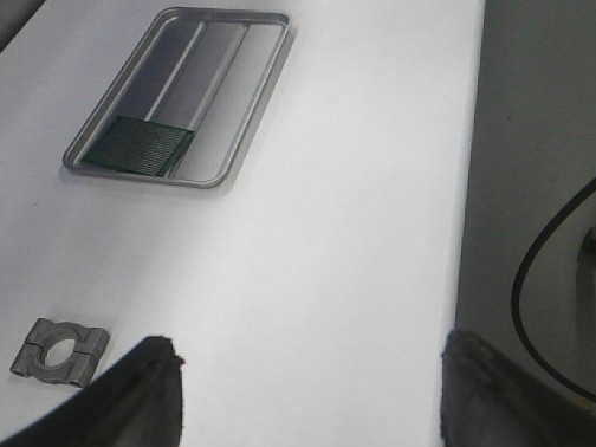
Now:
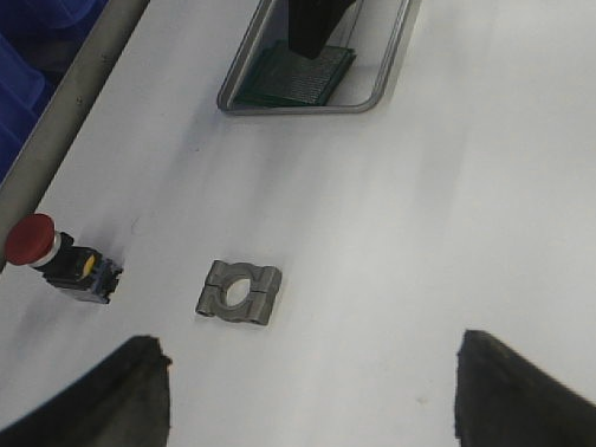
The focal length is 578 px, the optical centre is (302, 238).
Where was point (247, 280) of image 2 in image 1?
[72, 341]
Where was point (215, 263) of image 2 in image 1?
[39, 321]
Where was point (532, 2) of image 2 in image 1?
[358, 117]
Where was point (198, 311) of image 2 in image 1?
[12, 370]
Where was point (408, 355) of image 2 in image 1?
[224, 420]
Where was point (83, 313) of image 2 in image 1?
out of view
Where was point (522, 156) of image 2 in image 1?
[339, 245]
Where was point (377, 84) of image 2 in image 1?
[224, 165]
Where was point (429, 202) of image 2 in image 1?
[258, 278]
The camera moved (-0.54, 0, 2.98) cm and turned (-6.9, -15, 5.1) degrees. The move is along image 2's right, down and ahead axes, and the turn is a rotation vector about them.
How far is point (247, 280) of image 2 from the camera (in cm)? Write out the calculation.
In image 1: (72, 341)
Lens distortion: small
With the camera's turn undone = (72, 341) rotated by (6.9, 15, -5.1) degrees = (242, 278)
Parallax in x = 242 - 247 = -5 px, too small to triangulate
Depth: about 38.8 cm
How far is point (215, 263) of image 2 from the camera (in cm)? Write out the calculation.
In image 1: (39, 321)
Lens distortion: small
With the camera's turn undone = (39, 321) rotated by (6.9, 15, -5.1) degrees = (212, 262)
Parallax in x = 212 - 215 = -3 px, too small to triangulate
Depth: about 39.6 cm
